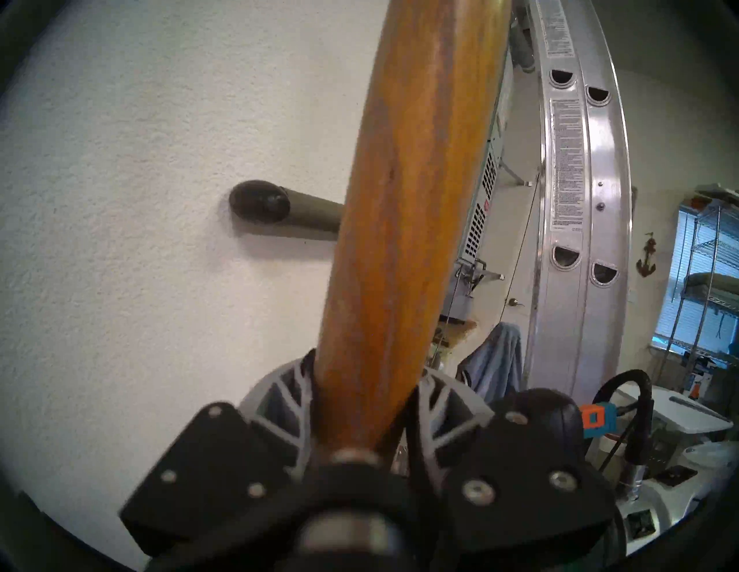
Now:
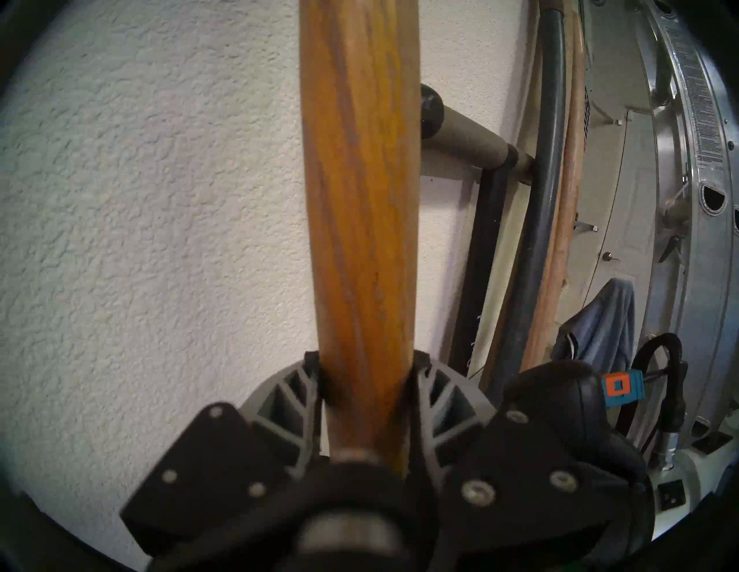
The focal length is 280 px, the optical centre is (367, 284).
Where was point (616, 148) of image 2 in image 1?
[524, 207]
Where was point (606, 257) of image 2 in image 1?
[512, 303]
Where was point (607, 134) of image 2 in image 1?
[516, 195]
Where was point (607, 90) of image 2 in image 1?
[521, 155]
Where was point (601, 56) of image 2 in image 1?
[521, 122]
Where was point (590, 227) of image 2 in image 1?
[497, 276]
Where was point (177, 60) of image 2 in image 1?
[105, 165]
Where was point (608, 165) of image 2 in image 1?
[515, 222]
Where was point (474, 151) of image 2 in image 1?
[333, 226]
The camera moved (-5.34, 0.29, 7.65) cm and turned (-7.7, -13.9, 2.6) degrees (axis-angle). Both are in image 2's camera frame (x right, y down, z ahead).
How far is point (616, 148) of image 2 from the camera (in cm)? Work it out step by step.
In image 1: (524, 207)
Lens distortion: too large to triangulate
Depth ≈ 175.4 cm
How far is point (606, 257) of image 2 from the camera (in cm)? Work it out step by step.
In image 1: (512, 303)
Lens distortion: too large to triangulate
Depth ≈ 197.1 cm
